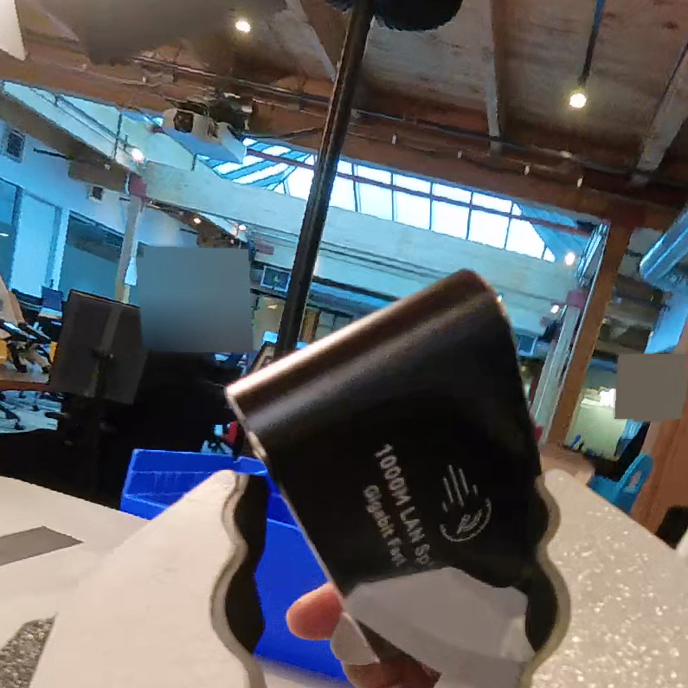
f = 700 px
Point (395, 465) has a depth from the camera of 0.13 metres.
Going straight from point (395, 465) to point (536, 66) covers 5.81 metres.
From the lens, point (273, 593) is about 0.46 metres away.
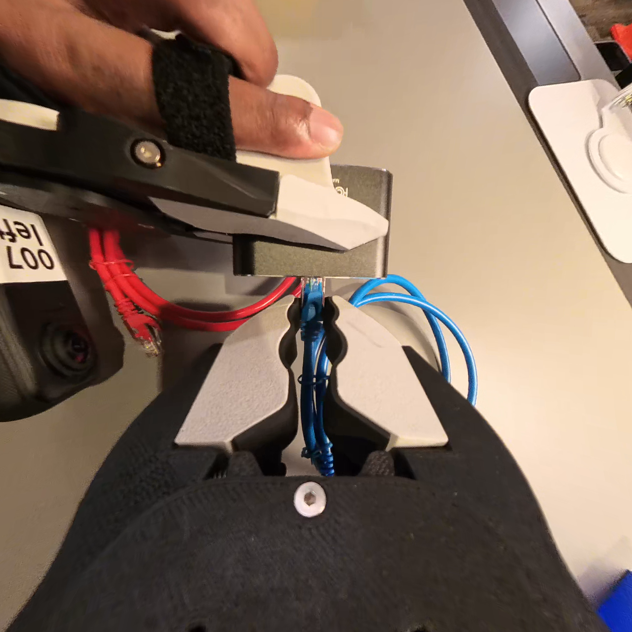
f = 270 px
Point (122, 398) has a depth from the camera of 0.17 metres.
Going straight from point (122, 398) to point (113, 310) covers 0.06 metres.
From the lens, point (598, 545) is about 0.21 metres away.
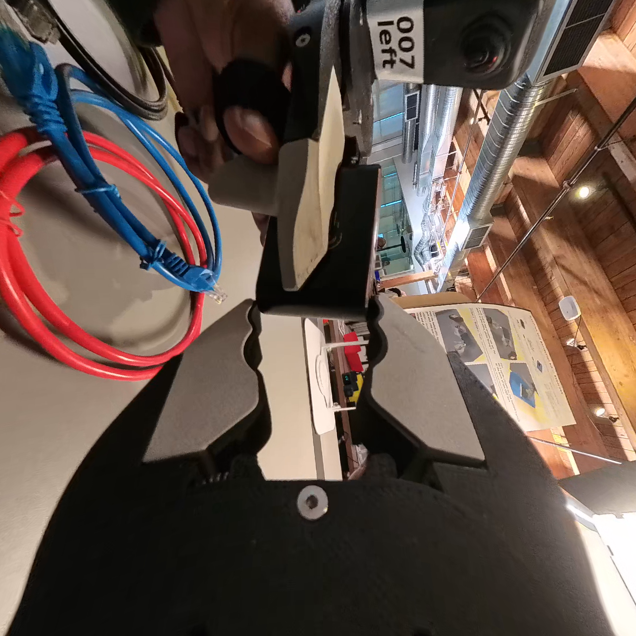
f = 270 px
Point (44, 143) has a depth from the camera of 0.14 metres.
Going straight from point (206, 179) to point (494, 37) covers 0.16 metres.
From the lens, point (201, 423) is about 0.07 metres away.
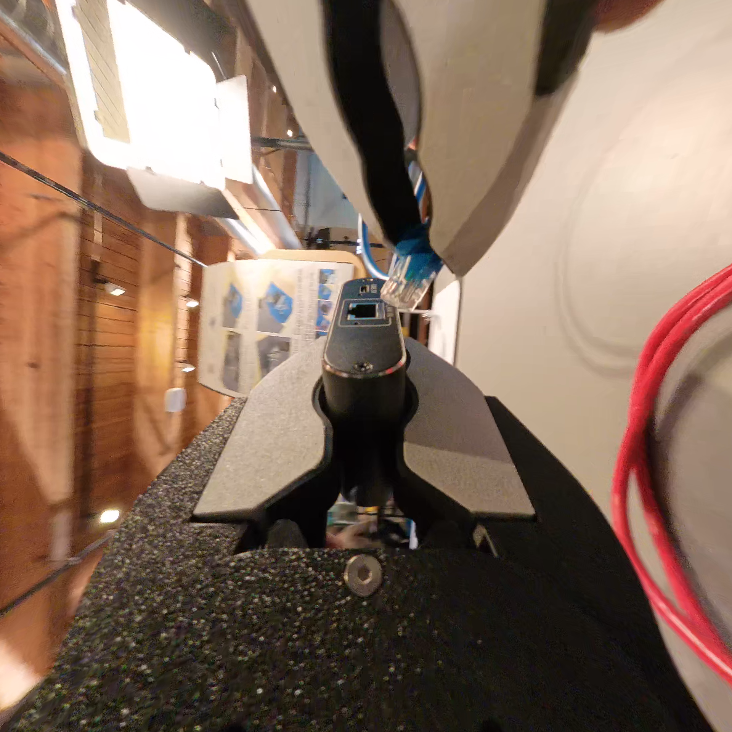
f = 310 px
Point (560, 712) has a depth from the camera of 0.04 metres.
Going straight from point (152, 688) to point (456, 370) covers 0.10 metres.
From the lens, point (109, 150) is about 0.45 metres away.
